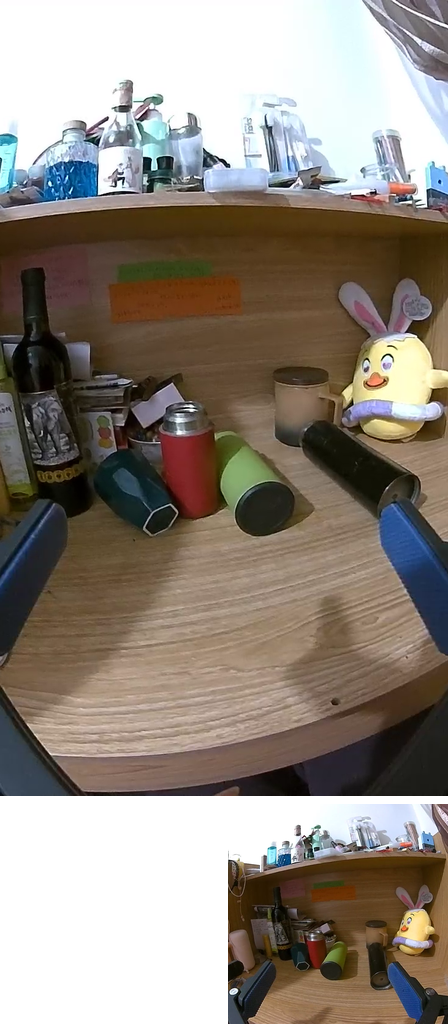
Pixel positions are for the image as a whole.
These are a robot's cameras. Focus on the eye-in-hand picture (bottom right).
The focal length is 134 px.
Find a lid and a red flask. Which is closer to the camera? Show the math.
Lid: pixel (376, 923), depth ≈ 51.6 cm
Red flask: pixel (316, 949), depth ≈ 42.2 cm
Depths: 42.2 < 51.6
Closer: red flask
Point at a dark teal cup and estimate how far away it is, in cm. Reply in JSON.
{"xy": [300, 958], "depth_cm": 42.8}
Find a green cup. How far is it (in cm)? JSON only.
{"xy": [335, 960], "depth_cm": 37.2}
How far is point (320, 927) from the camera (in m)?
0.569
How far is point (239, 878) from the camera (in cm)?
41.9
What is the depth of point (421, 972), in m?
0.333
